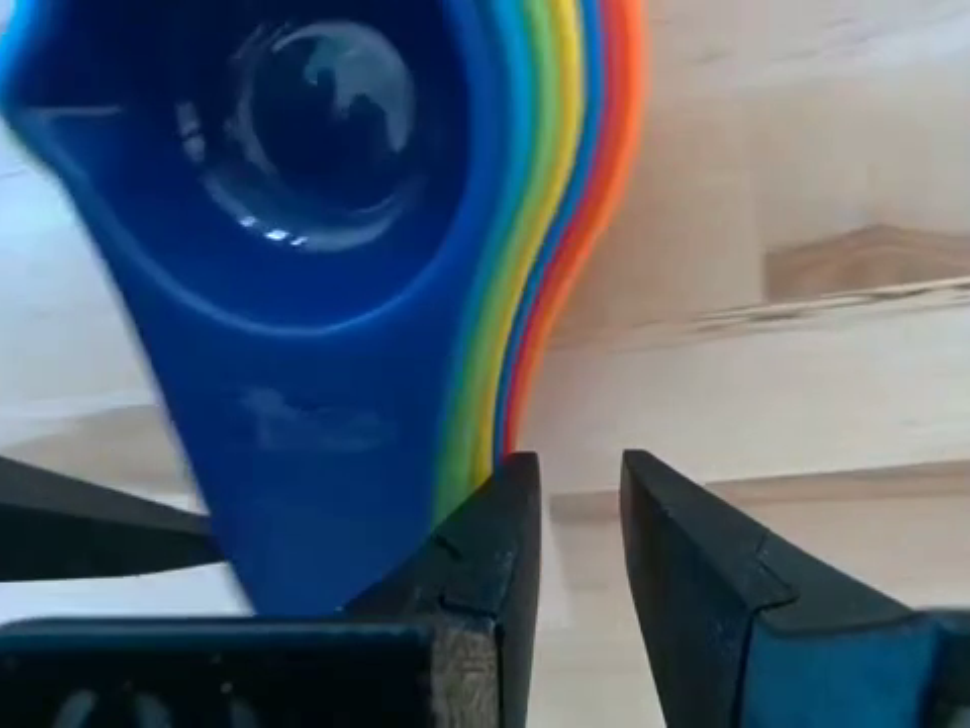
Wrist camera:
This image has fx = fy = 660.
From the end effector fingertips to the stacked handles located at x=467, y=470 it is 2 cm.
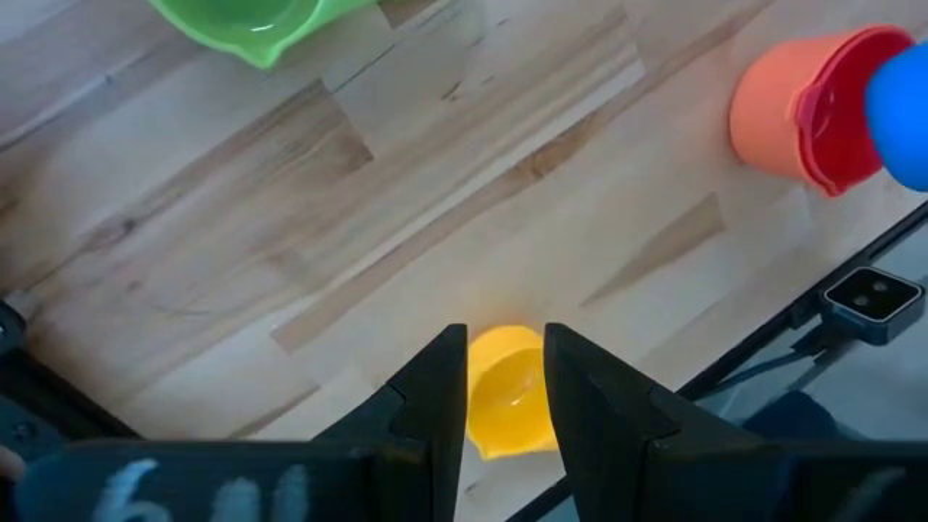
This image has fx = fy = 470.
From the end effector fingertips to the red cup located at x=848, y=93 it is 26 cm.
